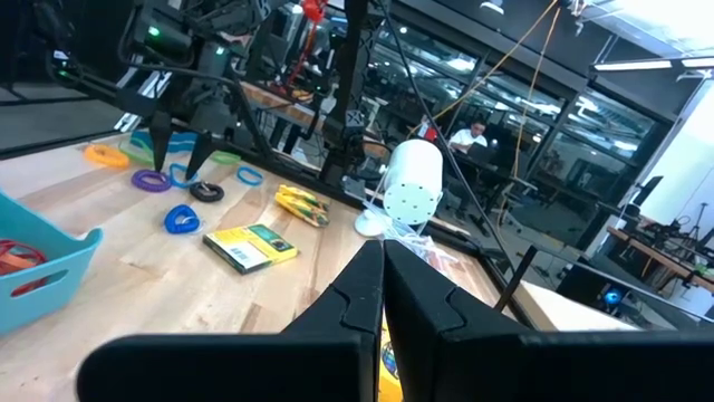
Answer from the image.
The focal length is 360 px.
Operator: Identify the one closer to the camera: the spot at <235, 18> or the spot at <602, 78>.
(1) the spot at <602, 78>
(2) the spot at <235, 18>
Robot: (2) the spot at <235, 18>
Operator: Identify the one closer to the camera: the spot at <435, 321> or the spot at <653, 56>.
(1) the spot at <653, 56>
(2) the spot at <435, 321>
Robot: (2) the spot at <435, 321>
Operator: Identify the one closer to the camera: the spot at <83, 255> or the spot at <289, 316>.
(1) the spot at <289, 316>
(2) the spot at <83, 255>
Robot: (2) the spot at <83, 255>
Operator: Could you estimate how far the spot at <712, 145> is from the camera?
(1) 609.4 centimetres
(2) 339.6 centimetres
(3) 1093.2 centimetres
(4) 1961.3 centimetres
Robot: (2) 339.6 centimetres
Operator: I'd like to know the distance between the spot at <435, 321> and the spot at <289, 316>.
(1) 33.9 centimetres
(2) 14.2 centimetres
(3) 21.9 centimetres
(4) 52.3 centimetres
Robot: (1) 33.9 centimetres
